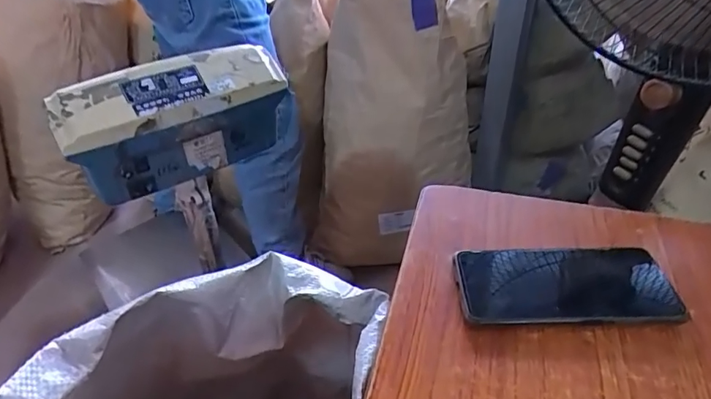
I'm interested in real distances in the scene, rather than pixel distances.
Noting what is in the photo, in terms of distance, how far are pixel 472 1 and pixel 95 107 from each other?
821 mm

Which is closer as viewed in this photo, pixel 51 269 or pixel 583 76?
pixel 583 76

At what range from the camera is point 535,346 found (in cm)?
35.7

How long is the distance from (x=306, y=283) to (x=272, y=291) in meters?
0.040

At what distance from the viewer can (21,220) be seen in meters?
1.263

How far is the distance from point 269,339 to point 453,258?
0.231 m

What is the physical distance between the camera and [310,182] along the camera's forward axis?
4.133 ft

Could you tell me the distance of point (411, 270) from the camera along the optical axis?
41.5cm

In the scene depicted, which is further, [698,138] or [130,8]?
[130,8]

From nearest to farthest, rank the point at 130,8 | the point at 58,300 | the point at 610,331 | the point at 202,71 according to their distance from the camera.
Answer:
the point at 610,331, the point at 202,71, the point at 130,8, the point at 58,300

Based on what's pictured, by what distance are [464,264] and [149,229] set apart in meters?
1.047

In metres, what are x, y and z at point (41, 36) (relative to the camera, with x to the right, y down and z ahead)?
(-0.708, -0.367, 1.076)

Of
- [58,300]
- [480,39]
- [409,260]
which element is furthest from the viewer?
[58,300]

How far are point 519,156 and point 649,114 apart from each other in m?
0.738

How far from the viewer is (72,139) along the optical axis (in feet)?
1.635

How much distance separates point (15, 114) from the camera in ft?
3.791

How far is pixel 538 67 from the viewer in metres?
1.068

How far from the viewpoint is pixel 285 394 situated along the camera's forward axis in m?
0.688

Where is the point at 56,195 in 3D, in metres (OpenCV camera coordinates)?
(-0.788, -0.011, 1.259)

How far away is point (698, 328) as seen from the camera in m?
0.361

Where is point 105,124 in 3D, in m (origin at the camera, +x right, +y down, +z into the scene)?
(-0.263, -0.079, 0.502)

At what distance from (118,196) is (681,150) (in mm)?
684

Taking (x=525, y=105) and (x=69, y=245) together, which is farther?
(x=69, y=245)
